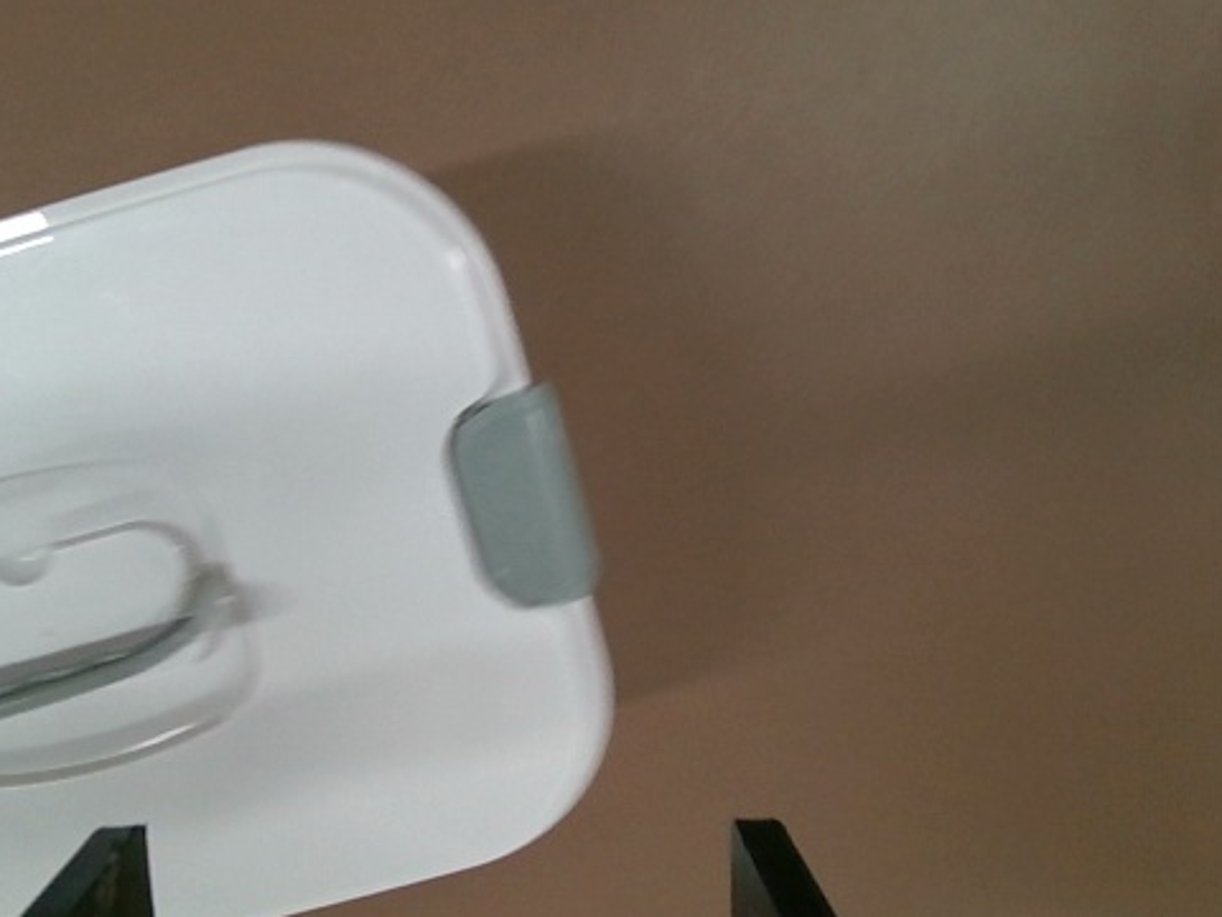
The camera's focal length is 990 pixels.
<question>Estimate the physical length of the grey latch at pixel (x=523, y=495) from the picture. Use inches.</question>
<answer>roughly 2.5 inches</answer>
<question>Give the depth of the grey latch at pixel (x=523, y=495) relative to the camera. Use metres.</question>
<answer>roughly 0.292 metres</answer>
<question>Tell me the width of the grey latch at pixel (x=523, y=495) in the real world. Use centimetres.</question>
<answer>roughly 3.6 centimetres</answer>
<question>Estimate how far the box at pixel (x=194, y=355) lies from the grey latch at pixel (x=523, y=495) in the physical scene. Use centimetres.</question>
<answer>roughly 10.5 centimetres</answer>
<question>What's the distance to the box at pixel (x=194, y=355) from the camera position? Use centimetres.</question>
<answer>roughly 28.8 centimetres</answer>
